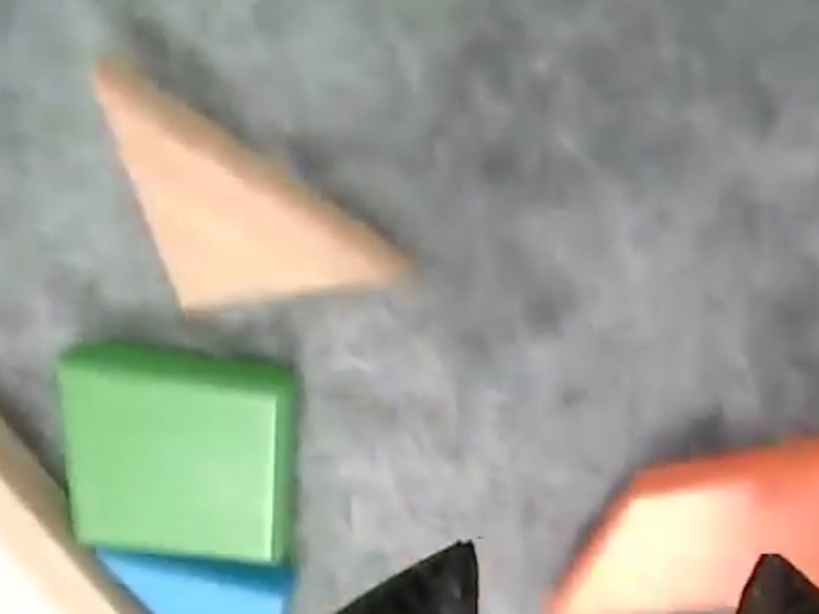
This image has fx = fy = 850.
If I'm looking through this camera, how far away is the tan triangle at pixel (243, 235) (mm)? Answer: About 123 mm.
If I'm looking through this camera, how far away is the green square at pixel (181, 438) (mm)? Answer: About 140 mm.
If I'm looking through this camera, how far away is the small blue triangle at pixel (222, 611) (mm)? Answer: About 157 mm.
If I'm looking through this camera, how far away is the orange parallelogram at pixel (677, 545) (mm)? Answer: About 149 mm.
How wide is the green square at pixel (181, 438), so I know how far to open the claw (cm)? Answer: About 3.7 cm.
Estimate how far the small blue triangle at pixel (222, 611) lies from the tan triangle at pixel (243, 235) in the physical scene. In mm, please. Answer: About 72 mm.
